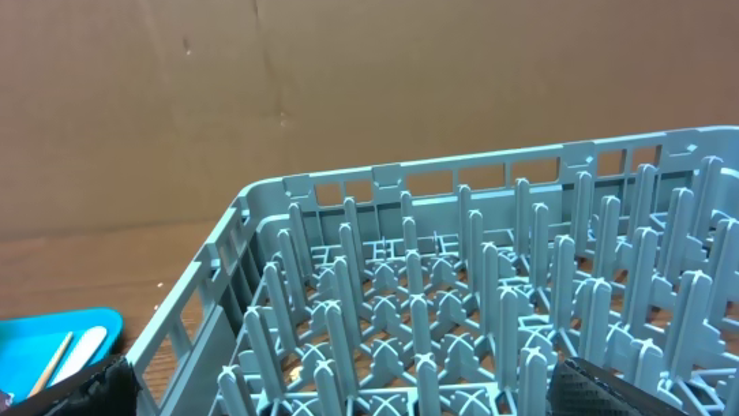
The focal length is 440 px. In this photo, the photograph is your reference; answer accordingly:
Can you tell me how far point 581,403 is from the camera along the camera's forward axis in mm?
85

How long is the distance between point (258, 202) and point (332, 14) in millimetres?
245

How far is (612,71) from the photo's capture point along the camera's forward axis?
1.808 ft

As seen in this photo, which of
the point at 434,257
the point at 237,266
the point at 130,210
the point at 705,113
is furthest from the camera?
the point at 130,210

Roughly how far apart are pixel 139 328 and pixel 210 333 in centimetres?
15.6

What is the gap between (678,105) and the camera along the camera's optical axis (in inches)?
22.33

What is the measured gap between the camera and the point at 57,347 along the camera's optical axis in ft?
1.322

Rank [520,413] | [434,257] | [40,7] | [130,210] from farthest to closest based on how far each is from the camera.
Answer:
1. [130,210]
2. [40,7]
3. [434,257]
4. [520,413]

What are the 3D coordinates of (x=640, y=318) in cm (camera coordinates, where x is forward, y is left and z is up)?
(33.8, -20.1, -8.2)

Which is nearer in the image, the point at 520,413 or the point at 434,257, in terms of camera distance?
the point at 520,413

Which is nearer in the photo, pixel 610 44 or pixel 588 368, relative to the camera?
pixel 588 368

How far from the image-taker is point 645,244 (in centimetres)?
32.2

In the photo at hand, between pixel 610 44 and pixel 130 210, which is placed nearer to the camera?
pixel 610 44

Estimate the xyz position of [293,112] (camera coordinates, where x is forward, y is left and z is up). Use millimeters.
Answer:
(578, 100, 125)

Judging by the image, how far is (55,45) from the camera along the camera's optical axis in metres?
0.543

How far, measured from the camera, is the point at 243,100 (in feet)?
1.874

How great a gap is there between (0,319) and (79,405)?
21.59 inches

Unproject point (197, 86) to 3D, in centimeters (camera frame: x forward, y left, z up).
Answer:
(56.5, 22.5, 15.8)

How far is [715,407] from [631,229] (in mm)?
191

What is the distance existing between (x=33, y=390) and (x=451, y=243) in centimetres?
40.8

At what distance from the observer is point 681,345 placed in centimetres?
29.1

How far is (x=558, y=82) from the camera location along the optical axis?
1.829ft

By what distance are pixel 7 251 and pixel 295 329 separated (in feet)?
1.857
